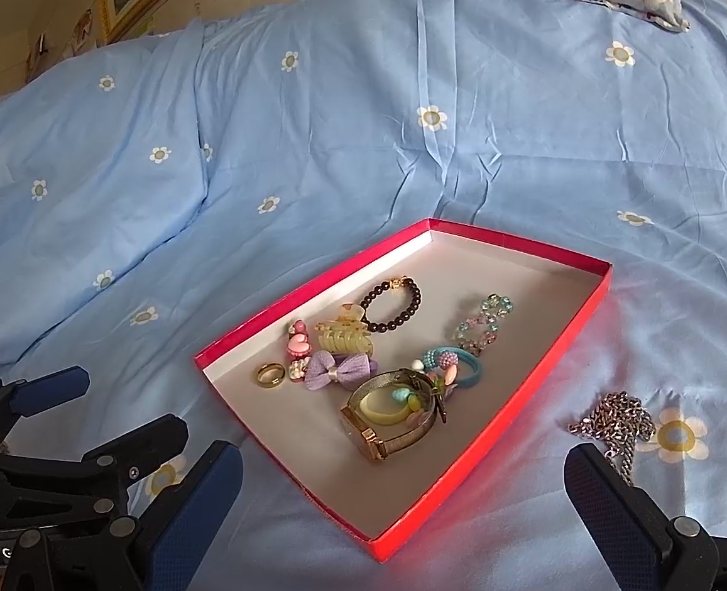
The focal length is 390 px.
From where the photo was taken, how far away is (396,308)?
0.33 meters

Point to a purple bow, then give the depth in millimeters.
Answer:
[340,370], 257 millimeters

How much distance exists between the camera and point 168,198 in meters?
0.75

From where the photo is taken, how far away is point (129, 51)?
748 millimetres

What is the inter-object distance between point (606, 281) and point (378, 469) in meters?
0.23

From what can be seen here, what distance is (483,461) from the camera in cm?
18.3

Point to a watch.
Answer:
(393,420)

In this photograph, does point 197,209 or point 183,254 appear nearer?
point 183,254

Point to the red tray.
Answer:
(492, 416)

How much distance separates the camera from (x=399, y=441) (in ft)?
0.64

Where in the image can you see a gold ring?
(271, 374)

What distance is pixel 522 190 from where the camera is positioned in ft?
1.57

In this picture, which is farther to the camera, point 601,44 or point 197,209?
point 197,209

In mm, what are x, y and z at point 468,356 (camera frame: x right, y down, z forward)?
(71, 41, 254)

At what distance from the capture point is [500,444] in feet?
0.62

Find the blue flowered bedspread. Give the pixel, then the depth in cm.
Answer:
[330, 153], 63.8 cm

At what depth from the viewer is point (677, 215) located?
13.55 inches

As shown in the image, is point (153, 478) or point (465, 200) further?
point (465, 200)

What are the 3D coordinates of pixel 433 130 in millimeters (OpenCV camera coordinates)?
(100, -250, 538)

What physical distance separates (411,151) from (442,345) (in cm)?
38.7

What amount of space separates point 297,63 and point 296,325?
0.58m

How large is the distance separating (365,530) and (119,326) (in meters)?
0.47

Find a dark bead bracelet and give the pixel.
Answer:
[393,310]
